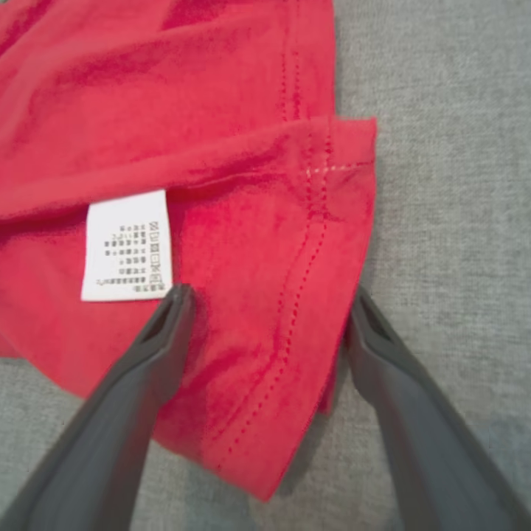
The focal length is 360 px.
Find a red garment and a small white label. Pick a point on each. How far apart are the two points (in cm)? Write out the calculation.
Red garment: pixel (80, 102), depth ≈ 15.1 cm
Small white label: pixel (126, 275), depth ≈ 11.2 cm
Gap in the image plane ≈ 7.9 cm
Depth gap = 15.1 − 11.2 = 3.9 cm
Distance = √(gap in the image plane² + depth gap²) = √(7.9² + 3.9²) = 8.8 cm
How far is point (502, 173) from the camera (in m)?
0.095
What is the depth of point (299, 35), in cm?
12.4
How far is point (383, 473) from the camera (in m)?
0.082
